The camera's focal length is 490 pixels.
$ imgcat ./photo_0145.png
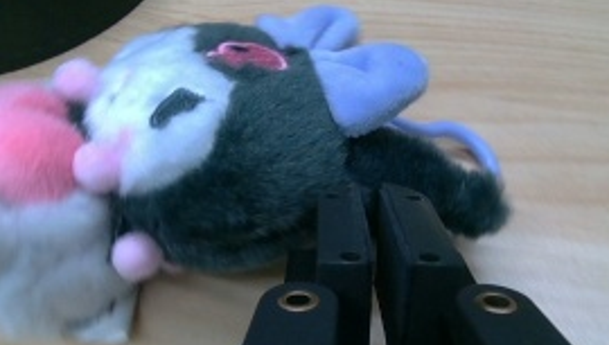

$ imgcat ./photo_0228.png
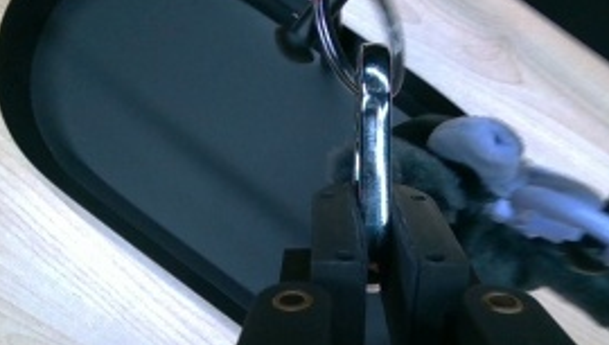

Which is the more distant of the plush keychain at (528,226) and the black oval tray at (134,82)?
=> black oval tray
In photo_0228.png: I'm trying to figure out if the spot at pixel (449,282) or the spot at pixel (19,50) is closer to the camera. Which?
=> spot at pixel (449,282)
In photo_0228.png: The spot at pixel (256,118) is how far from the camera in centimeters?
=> 28.2
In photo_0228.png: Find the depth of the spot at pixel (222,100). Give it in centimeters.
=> 28.5
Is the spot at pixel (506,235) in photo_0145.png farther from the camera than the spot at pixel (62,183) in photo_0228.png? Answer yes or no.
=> No
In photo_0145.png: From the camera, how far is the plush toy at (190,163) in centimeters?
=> 10.7
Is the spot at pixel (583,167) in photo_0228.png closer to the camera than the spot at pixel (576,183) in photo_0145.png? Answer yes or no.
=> No
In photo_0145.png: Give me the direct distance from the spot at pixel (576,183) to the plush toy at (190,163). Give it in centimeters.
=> 10.8
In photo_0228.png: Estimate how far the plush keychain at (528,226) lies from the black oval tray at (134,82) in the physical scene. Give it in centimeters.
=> 22.9
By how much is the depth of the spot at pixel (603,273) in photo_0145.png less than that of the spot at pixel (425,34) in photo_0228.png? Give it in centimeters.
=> 16.3
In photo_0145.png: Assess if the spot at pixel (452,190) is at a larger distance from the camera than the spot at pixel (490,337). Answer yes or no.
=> Yes
